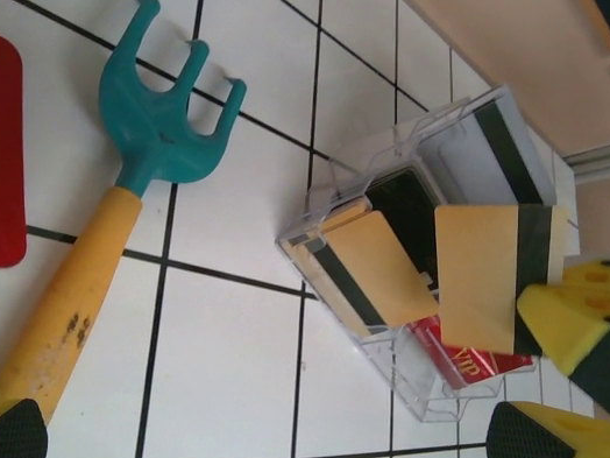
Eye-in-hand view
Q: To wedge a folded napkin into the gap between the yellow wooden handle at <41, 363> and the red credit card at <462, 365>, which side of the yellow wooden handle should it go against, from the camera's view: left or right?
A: right
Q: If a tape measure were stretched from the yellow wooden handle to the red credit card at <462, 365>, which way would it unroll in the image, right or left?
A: right
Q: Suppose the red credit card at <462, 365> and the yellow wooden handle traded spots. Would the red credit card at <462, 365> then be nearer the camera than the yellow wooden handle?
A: yes
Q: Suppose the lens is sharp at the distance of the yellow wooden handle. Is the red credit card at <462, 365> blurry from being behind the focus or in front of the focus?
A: behind the focus
